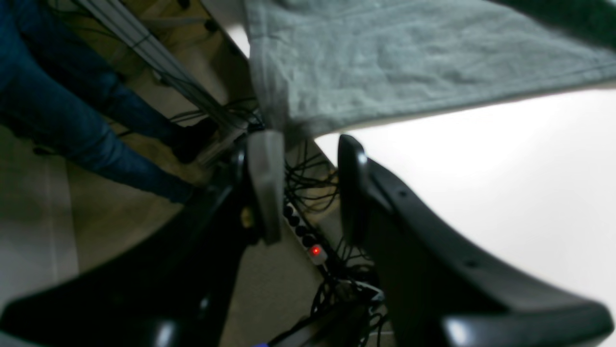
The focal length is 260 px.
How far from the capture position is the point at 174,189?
102.6 centimetres

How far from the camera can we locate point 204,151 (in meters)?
1.149

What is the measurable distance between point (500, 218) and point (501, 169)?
0.031 metres

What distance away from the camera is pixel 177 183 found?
1.039 metres

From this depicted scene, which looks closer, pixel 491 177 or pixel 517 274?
pixel 517 274

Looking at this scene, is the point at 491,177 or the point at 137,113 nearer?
the point at 491,177

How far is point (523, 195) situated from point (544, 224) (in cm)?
1.9

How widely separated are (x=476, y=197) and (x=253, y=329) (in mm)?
951

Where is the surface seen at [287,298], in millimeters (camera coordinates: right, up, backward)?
(-74, -425, -900)

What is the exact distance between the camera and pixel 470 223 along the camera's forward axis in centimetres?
16.0

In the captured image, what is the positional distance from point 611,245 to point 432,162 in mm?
102

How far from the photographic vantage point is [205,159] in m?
1.130

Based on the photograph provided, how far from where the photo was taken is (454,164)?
17.3 cm

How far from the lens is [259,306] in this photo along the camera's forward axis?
0.919 m

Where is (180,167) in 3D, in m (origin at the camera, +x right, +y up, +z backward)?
(-0.572, 0.028, -1.175)

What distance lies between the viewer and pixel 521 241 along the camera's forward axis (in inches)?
5.99

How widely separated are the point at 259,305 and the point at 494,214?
920 millimetres

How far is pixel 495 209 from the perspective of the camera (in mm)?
160

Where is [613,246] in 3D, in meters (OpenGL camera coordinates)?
(0.166, -0.040, -0.141)

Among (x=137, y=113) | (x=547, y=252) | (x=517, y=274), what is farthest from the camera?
(x=137, y=113)

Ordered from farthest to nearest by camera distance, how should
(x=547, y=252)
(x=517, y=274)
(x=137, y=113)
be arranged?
(x=137, y=113), (x=547, y=252), (x=517, y=274)

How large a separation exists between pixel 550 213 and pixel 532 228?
14mm
